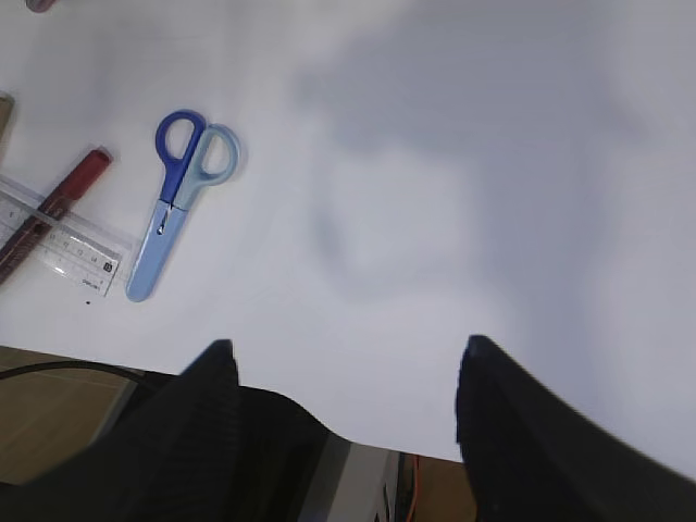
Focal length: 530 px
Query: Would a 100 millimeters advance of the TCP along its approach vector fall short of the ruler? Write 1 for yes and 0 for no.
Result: 1
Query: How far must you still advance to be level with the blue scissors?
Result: 208 millimeters along the approach axis.
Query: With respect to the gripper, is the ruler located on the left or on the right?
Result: Left, that's it.
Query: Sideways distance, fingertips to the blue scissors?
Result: Around 89 millimeters left.
